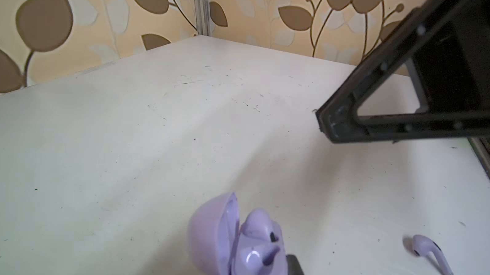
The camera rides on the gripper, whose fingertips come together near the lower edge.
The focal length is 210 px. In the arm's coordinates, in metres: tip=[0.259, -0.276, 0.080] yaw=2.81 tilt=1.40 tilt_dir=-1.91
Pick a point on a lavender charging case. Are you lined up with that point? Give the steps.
Lavender charging case: at (228, 253)
Spot straight below the gripper: (260, 265)
Gap right in the picture: about -0.014 m
Gap up in the picture: about 0.000 m
Picture right, in the arm's axes = (cos(yaw), sin(yaw)) = (cos(2.81), sin(2.81)) = (-0.946, 0.326)
Picture up, in the arm's axes = (-sin(yaw), cos(yaw)) = (-0.326, -0.946)
Move = gap right * picture right + gap up * picture up = -0.014 * (-0.946, 0.326) + 0.000 * (-0.326, -0.946) = (0.013, -0.005) m
Target = tip + move = (0.259, -0.276) + (0.013, -0.005) = (0.272, -0.281) m
Length of the move = sqrt(0.013^2 + (-0.005)^2) = 0.014 m
Lined up (within 0.02 m)? 0.014 < 0.02, so yes
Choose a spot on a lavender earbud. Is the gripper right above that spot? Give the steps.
Lavender earbud: at (423, 245)
Spot straight below the gripper: (260, 265)
Gap right in the picture: about 0.137 m
Gap up in the picture: about 0.046 m
Picture right, in the arm's axes = (cos(yaw), sin(yaw)) = (cos(2.81), sin(2.81)) = (-0.946, 0.326)
Picture up, in the arm's axes = (-sin(yaw), cos(yaw)) = (-0.326, -0.946)
Move = gap right * picture right + gap up * picture up = 0.137 * (-0.946, 0.326) + 0.046 * (-0.326, -0.946) = (-0.145, 0.001) m
Target = tip + move = (0.259, -0.276) + (-0.145, 0.001) = (0.114, -0.275) m
Length of the move = sqrt((-0.145)^2 + 0.001^2) = 0.145 m
Lined up (within 0.02 m)? 0.145 >= 0.02, so no
